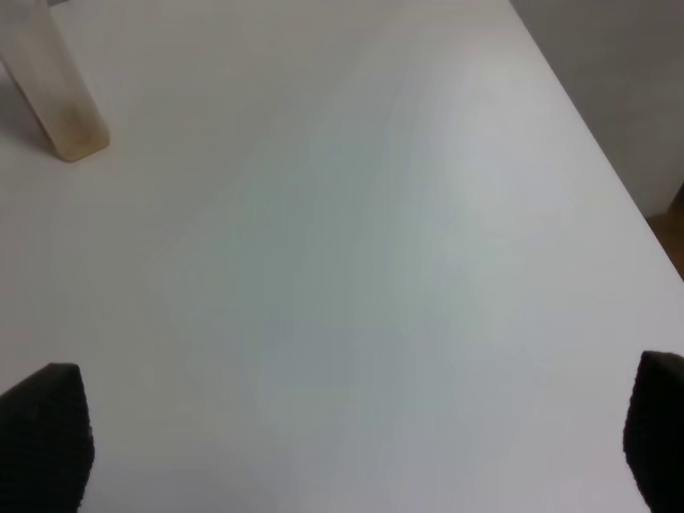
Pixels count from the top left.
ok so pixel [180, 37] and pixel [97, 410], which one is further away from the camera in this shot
pixel [180, 37]

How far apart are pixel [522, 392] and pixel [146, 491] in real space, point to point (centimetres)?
19.5

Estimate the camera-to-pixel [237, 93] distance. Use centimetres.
51.9

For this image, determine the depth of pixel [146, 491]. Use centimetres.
31.5

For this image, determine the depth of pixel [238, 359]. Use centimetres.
36.1

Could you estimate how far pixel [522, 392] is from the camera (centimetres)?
34.6

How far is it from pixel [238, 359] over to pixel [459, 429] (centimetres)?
12.4

